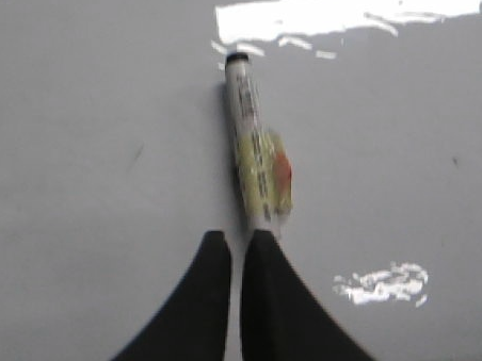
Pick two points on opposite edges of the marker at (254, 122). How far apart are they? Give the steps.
Real size ≈ 10.9 cm
Edges: (241, 52), (277, 238)
Apparent size = sqrt((277 - 241)^2 + (238 - 52)^2) = 189 px
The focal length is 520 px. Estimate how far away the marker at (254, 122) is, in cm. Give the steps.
Distance from the camera = focal length * real size / apparent size = 520 * 10.9 / 189 = 30.0 cm
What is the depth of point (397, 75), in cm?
31.6
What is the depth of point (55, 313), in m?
0.27
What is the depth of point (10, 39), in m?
0.31
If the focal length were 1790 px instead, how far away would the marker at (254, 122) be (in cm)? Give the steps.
Distance from the camera = focal length * real size / apparent size = 1790 * 10.9 / 189 = 103.2 cm
